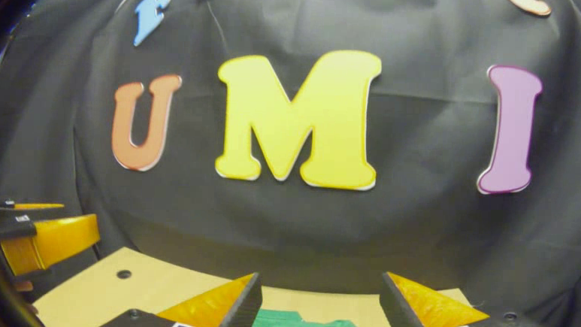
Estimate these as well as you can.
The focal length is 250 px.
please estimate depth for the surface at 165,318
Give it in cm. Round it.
7 centimetres.
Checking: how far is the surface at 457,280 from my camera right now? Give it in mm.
447 millimetres or so.
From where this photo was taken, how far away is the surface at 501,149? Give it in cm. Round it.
Roughly 35 centimetres.
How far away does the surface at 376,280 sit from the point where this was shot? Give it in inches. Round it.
Around 19 inches.
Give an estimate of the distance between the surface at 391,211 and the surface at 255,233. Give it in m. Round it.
Estimated: 0.30 metres.
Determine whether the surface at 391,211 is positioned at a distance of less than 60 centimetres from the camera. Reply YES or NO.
YES.
